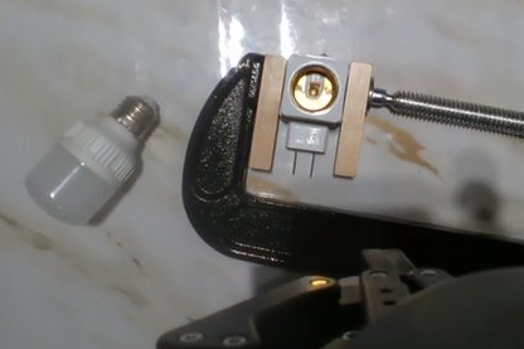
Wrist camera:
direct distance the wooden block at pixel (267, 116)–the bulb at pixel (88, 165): 11.5 cm
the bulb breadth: 4.6 cm
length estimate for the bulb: 9.7 cm
